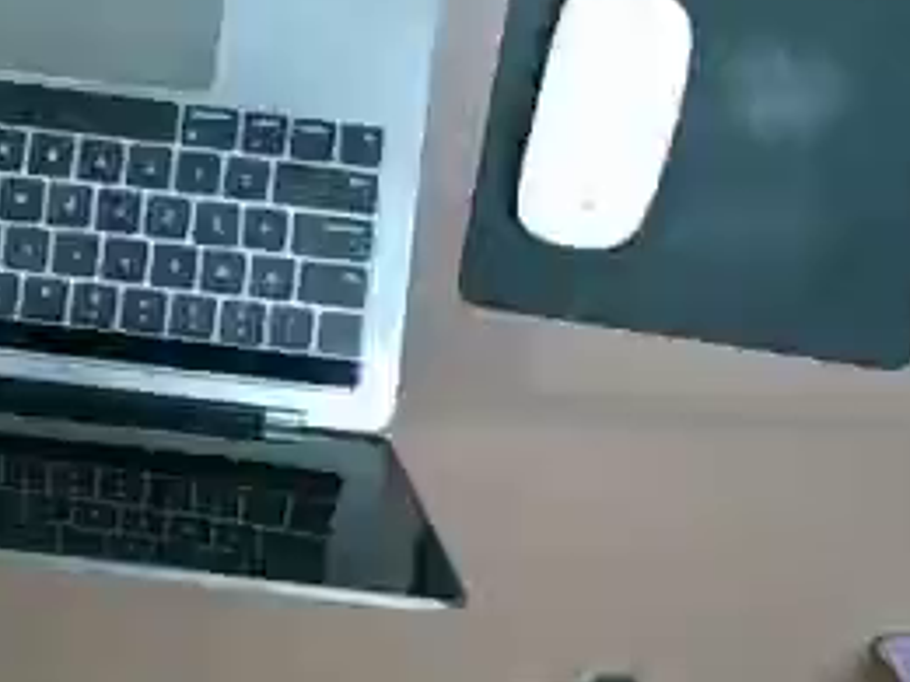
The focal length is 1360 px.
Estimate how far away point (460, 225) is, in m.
0.592
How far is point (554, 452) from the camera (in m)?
0.615
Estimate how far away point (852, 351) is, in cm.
60.3
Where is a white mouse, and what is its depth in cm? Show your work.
Position in the image: (617, 71)
Opposite edges: (537, 99), (673, 133)
Span in pixels = √((673 − 537)² + (133 − 99)²) = 140 px
Actual span ≈ 5.8 cm
Distance = focal length × actual span ÷ span in pixels = 1360 × 5.8 ÷ 140 = 56.3 cm
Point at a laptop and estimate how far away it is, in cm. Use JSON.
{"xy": [19, 204], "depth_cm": 51.6}
